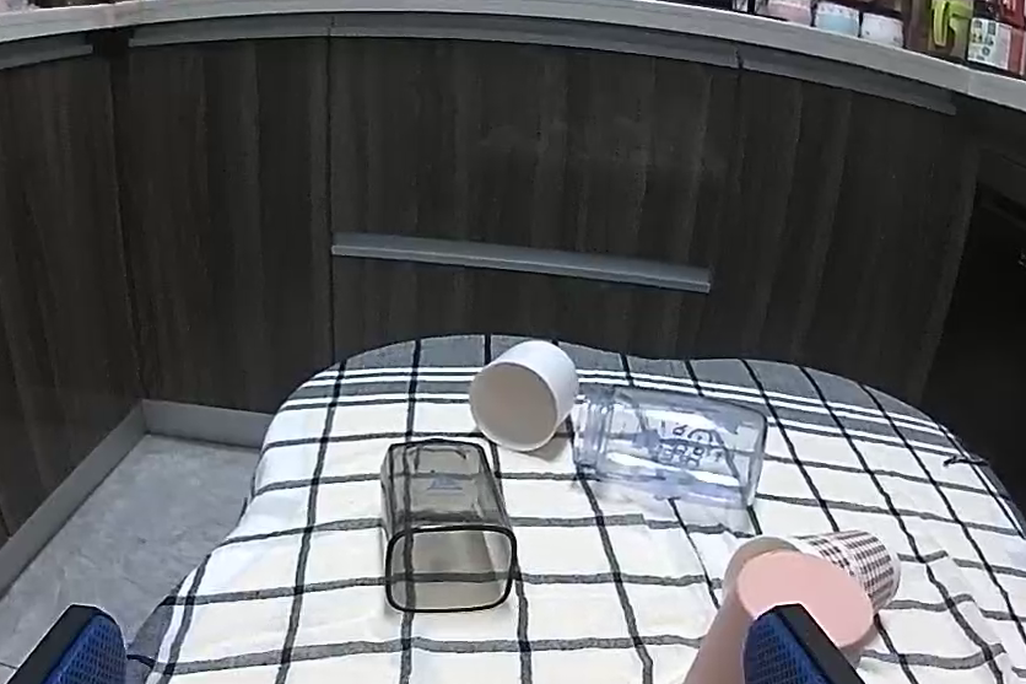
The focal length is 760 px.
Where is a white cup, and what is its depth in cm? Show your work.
Pixel: (524, 392)
Edges: (496, 357), (557, 434)
Span in the image = √((557 - 496)² + (434 - 357)²) = 98 px
Real span ≈ 6.9 cm
Distance from the camera = focal length · real span / span in the image = 760 · 6.9 / 98 = 53.5 cm
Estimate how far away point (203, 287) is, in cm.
126.2
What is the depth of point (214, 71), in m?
1.073
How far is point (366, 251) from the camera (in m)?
1.178
